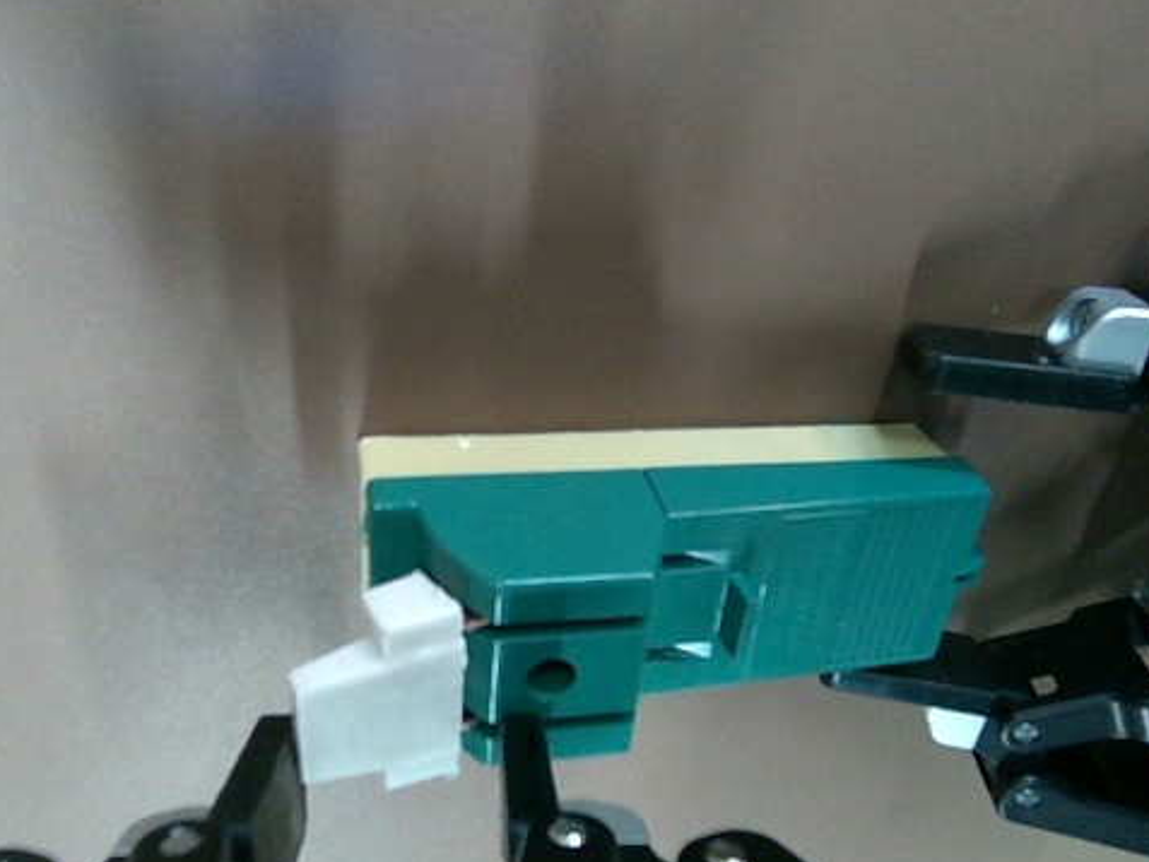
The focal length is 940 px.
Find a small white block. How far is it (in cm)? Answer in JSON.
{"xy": [379, 704], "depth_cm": 14.6}
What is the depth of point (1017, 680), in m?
0.208
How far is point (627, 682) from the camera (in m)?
0.156
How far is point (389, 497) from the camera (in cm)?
15.6
